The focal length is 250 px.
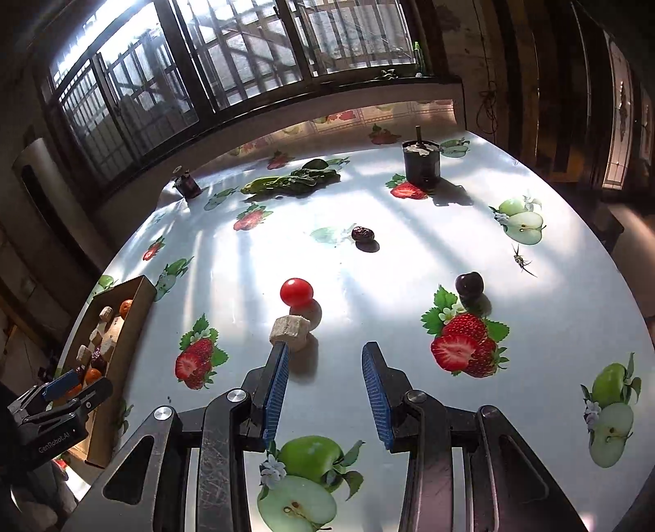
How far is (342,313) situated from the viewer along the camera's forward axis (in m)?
0.234

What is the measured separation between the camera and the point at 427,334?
194mm

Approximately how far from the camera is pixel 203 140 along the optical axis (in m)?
1.105

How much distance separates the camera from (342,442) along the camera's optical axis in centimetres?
15.6

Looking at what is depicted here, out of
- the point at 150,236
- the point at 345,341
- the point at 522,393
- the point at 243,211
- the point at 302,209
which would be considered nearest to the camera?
the point at 522,393

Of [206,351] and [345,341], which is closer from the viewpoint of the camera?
[345,341]

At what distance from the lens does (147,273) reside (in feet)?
1.326

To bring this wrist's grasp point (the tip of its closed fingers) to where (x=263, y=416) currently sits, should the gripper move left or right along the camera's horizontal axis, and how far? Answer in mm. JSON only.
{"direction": "left", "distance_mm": 21}

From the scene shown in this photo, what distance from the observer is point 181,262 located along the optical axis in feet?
1.261

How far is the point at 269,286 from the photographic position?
28.3 centimetres

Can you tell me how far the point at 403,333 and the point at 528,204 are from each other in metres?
0.251

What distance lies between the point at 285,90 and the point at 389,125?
0.897m

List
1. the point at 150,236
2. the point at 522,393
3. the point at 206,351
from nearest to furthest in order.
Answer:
the point at 522,393 → the point at 206,351 → the point at 150,236

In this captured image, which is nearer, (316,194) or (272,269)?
(272,269)

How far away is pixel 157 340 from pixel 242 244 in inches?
7.34

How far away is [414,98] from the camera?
3.022 ft

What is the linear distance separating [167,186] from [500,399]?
2.990ft

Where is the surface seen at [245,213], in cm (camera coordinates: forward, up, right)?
(42.9, 12.5, -14.2)

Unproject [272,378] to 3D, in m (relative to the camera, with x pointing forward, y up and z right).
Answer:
(0.090, -0.037, -0.019)

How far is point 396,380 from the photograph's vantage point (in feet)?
0.286

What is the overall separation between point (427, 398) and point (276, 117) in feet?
4.317

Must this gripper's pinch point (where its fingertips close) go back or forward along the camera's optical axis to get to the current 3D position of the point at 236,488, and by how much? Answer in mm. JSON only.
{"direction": "back", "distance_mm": 88}

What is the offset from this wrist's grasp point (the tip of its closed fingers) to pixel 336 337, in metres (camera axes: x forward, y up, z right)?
(0.088, -0.012, 0.010)

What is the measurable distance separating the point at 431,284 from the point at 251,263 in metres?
0.222

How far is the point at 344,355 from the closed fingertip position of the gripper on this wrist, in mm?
81

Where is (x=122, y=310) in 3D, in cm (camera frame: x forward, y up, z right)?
(29.5, -4.3, -31.1)
